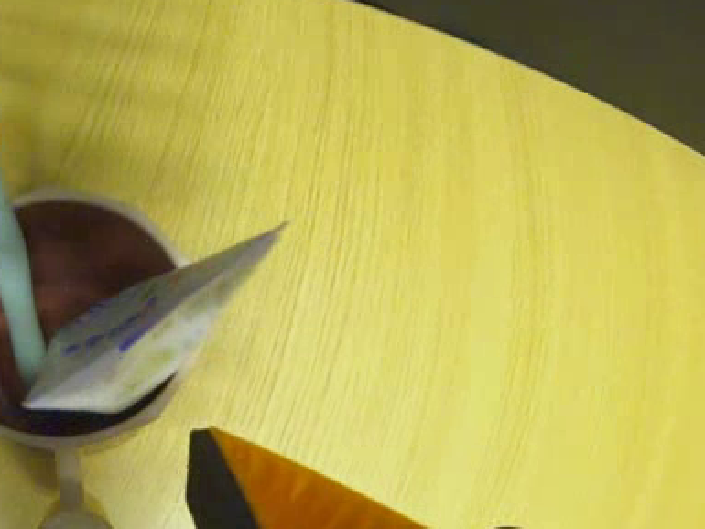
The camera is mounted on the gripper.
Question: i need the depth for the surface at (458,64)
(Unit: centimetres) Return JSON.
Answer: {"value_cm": 38.6}

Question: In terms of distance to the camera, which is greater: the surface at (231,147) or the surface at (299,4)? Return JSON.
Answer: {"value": "surface at (299,4)"}

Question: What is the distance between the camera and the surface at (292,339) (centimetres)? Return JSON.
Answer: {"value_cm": 28.3}

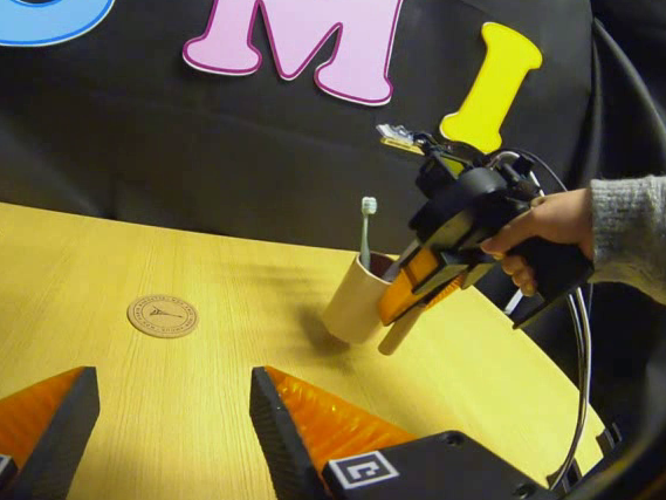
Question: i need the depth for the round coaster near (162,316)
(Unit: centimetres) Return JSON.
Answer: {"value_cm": 43.4}

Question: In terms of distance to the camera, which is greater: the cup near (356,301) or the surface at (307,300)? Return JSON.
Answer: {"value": "surface at (307,300)"}

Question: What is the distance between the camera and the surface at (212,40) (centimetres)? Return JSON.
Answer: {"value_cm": 43.9}

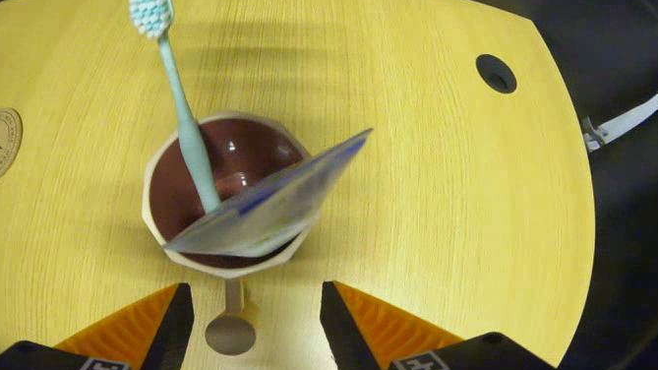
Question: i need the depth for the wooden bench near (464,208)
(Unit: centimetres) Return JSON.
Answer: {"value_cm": 25.2}

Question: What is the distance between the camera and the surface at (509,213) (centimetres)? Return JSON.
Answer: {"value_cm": 26.0}

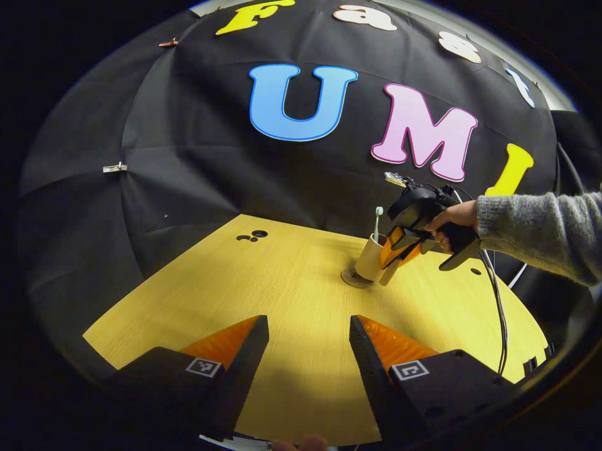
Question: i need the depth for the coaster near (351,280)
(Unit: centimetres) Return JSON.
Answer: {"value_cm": 47.8}

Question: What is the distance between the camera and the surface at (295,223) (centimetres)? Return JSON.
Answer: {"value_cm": 76.7}

